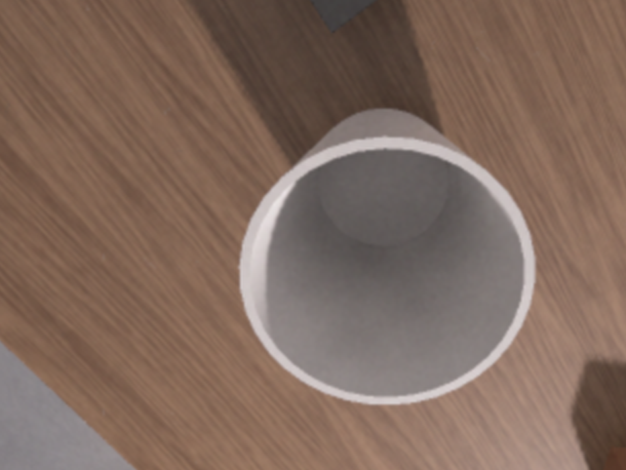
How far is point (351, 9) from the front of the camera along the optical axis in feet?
0.763

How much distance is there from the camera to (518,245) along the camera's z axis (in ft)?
0.634

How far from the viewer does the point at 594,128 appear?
27.5 cm

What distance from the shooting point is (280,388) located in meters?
0.335

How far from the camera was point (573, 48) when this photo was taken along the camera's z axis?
0.265 metres

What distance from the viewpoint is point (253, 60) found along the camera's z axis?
0.913 ft

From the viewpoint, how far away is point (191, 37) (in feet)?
0.910

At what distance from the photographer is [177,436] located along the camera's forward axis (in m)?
0.352

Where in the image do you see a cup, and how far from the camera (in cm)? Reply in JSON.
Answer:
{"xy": [386, 263], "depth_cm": 28.4}
